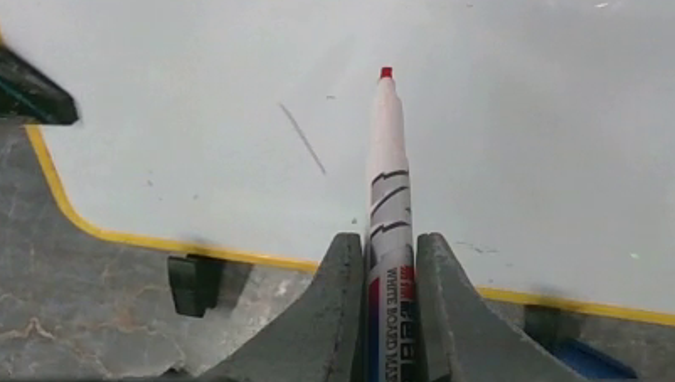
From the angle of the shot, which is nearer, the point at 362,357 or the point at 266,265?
the point at 362,357

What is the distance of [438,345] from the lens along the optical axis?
9.1 cm

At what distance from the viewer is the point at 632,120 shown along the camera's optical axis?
0.737ft

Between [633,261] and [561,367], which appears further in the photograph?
[633,261]

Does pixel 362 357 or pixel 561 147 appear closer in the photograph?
pixel 362 357

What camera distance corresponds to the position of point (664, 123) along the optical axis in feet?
0.728

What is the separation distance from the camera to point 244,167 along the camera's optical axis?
11.32 inches

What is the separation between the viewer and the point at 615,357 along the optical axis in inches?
11.82

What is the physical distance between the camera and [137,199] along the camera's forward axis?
0.318 meters

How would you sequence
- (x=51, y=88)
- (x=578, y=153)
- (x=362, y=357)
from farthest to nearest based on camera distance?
1. (x=51, y=88)
2. (x=578, y=153)
3. (x=362, y=357)

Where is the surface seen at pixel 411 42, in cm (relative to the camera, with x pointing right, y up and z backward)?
(2.4, 4.7, -23.0)

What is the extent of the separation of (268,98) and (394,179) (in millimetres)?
129

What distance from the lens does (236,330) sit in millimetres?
342

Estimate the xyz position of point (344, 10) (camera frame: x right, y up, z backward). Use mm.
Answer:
(3, 57, -229)

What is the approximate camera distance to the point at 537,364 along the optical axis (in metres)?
0.081

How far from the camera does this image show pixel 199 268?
321 mm

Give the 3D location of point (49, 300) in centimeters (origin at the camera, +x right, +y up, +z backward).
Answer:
(-13.8, -5.3, -36.7)

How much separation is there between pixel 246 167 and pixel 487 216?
9.5 cm

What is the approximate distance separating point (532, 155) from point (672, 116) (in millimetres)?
47

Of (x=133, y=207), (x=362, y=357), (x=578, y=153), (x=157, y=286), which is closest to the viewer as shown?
(x=362, y=357)

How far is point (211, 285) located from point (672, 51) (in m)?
0.218

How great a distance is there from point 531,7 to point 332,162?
0.317 ft

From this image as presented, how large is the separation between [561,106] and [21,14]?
0.193m
